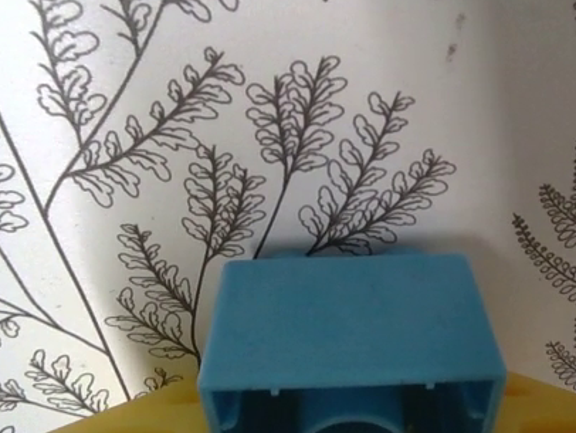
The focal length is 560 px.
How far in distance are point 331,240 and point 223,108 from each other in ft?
0.079

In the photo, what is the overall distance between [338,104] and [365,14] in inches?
0.43

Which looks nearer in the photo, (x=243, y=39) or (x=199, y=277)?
(x=243, y=39)

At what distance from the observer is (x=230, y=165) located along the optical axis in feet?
0.231

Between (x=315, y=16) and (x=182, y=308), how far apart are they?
47mm

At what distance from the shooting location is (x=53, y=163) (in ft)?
0.232

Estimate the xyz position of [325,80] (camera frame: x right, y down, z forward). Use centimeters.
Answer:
(0.4, -1.6, 6.4)

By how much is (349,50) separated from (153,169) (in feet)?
0.094

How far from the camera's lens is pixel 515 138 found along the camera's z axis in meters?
0.068

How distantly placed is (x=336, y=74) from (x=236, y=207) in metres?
0.022

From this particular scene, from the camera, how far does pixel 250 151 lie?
6.9 cm

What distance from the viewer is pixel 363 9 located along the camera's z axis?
59 millimetres

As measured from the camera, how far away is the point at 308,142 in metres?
0.068

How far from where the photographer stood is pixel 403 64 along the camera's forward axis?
6.2 cm

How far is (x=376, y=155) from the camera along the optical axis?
69 millimetres

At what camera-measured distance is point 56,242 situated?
0.255ft

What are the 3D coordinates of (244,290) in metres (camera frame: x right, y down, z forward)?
(-0.005, 0.009, 0.071)

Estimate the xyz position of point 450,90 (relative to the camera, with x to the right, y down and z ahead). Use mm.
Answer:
(19, -15, 64)

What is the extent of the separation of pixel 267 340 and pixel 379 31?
3.7cm

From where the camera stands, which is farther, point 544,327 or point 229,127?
point 544,327
